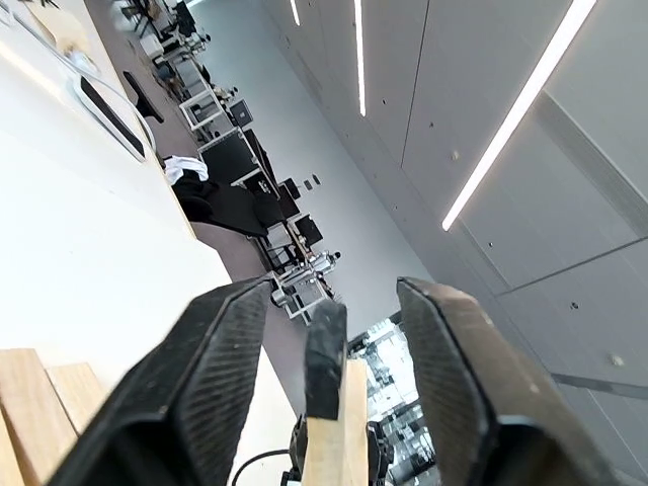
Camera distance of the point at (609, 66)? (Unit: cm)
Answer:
around 145.1 cm
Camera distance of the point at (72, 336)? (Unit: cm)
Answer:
around 27.2 cm
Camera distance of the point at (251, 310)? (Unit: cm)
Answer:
around 8.4 cm
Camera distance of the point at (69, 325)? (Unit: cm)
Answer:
around 27.5 cm
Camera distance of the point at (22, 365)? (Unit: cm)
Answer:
around 19.7 cm
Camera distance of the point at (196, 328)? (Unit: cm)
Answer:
around 6.5 cm
